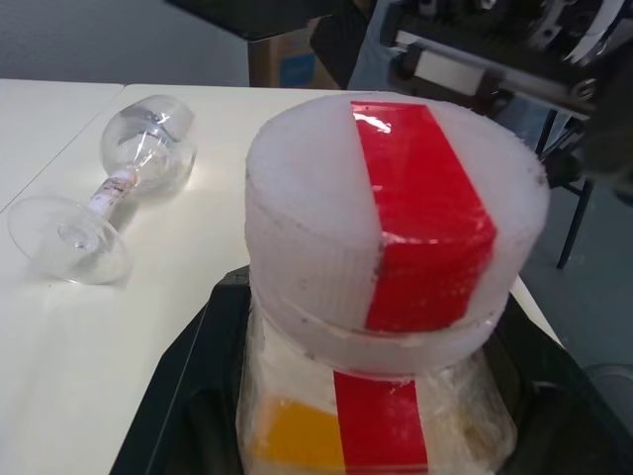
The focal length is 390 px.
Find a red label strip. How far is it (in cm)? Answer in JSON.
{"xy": [379, 420], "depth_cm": 5.7}
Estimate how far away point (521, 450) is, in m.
0.061
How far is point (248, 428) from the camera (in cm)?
6.1
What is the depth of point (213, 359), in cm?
6.3
